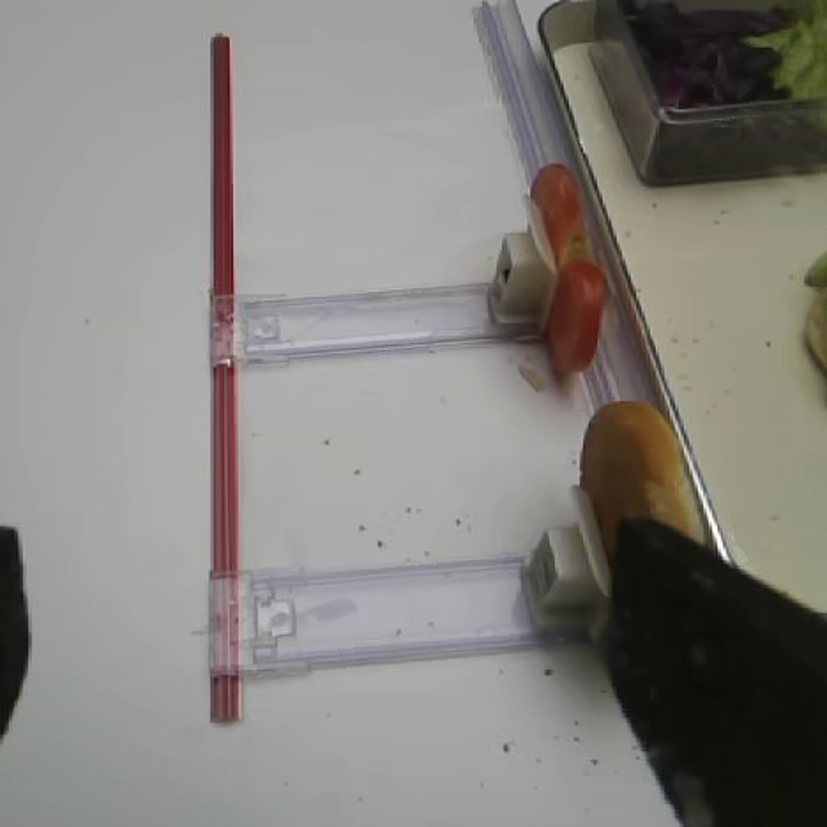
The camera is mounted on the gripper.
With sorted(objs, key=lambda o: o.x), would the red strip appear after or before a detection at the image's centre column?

before

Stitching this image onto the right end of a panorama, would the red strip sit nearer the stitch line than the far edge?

yes

